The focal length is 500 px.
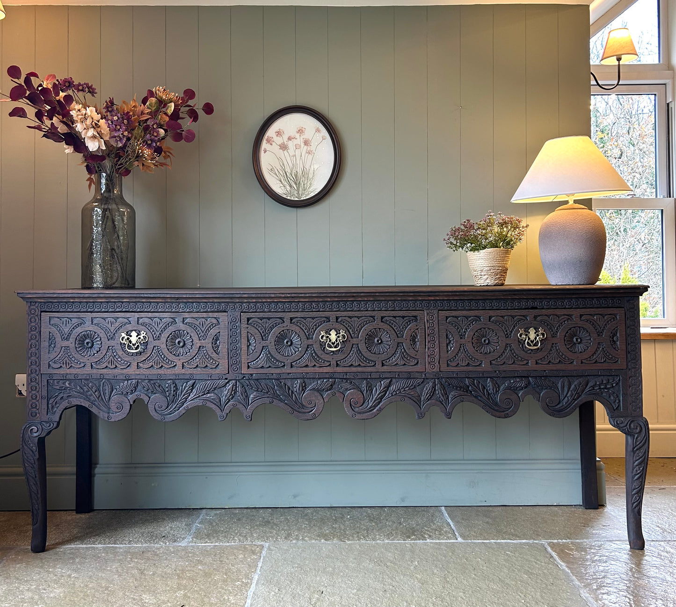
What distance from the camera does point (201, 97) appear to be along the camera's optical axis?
216 cm

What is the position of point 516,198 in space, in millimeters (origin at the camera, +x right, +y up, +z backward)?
(693, 409, -1922)

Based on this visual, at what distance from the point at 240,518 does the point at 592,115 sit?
115 inches

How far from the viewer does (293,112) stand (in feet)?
7.06

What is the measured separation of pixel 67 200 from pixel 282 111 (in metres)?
1.00

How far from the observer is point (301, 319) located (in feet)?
5.48

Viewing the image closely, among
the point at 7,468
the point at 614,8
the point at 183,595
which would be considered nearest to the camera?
the point at 183,595

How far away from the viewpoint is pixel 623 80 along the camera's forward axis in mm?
2939

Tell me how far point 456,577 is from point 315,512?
0.70 meters

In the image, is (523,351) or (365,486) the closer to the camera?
(523,351)

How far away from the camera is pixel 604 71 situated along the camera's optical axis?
298 centimetres

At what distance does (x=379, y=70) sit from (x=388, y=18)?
9.0 inches

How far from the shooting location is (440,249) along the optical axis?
2.17 m

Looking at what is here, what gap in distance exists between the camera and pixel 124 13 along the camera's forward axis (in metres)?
2.14

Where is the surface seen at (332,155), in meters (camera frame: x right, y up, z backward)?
(-0.02, 0.65, -2.16)

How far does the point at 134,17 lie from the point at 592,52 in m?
2.63

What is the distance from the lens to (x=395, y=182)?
217 cm

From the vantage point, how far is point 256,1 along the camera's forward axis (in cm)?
214

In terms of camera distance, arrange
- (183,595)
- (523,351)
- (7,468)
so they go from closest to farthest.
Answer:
(183,595) → (523,351) → (7,468)

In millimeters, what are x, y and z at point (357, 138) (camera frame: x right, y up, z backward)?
(86, 724, -2168)

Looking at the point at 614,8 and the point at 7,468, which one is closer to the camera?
the point at 7,468

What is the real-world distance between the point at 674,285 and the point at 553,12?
5.64 feet

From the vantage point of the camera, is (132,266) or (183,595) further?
(132,266)
